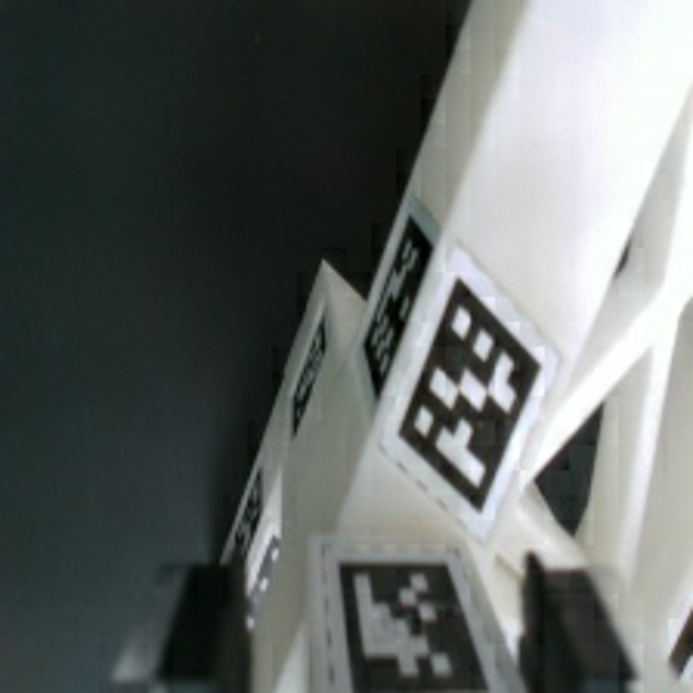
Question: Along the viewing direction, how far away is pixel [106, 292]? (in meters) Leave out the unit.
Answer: 0.176

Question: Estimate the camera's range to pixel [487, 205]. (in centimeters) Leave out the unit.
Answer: 8.5

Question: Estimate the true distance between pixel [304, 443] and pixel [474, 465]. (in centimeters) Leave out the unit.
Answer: 4.5

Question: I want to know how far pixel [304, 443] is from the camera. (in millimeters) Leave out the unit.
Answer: 122

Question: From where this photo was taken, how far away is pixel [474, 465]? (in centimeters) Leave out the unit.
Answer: 9.3

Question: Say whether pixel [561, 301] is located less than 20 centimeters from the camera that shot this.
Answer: Yes.

